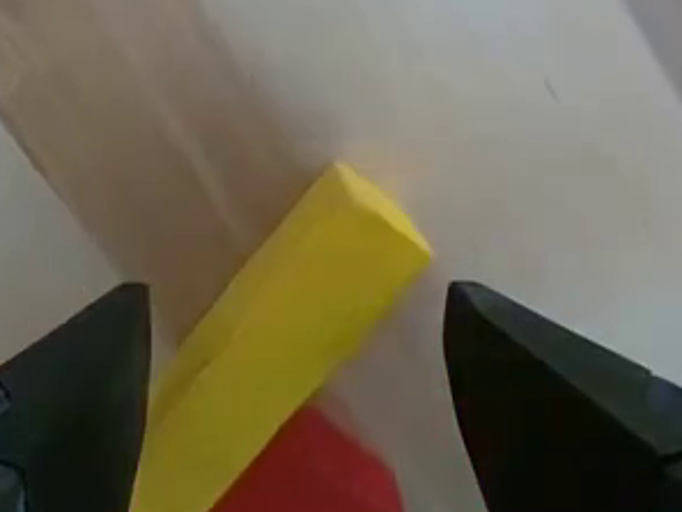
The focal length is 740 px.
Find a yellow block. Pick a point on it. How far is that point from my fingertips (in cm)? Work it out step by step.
Where the fingertips would meet: pixel (303, 317), depth ≈ 10.9 cm
Yellow block: pixel (301, 304), depth ≈ 10.2 cm
Forward = object depth - fingertip depth = 10.2 - 10.9 = -0.7 cm
Right of the fingertips ≈ -0.1 cm
Down from the fingertips ≈ -0.3 cm
Straight-line distance = √(forward² + right² + down²) = √((-0.7)² + (-0.1)² + (-0.3)²) = 0.8 cm
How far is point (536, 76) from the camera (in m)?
0.11
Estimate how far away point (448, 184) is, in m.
0.12
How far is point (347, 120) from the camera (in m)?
0.12
